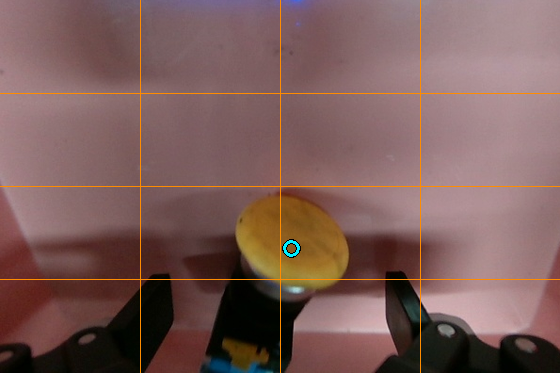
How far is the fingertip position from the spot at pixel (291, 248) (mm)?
Approx. 58 mm
